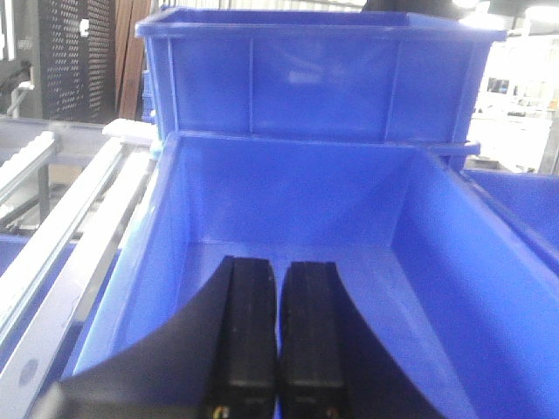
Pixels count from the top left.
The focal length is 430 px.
1. Which is farther away in this picture, the point at 387,371 or the point at 190,203? Answer in a sentence.
The point at 190,203 is the farther one.
2. Which is farther away in this picture, the point at 133,360 or the point at 373,297? Tell me briefly.
the point at 373,297
3. What is the depth value of the point at 326,115? Tell me briefly.
About 59.1 cm from the camera.
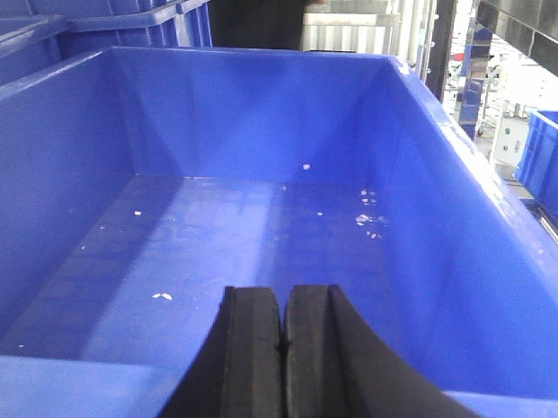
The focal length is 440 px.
4. Which is farther away in this picture, the point at 165,412 or the point at 193,302? Answer in a sentence.
The point at 193,302 is the farther one.
5. Which is farther away in this picture, the point at 468,142 or the point at 304,276? Tell me briefly.
the point at 304,276
6. What is the depth value of the point at 379,395? Tell me briefly.
About 7.1 cm from the camera.
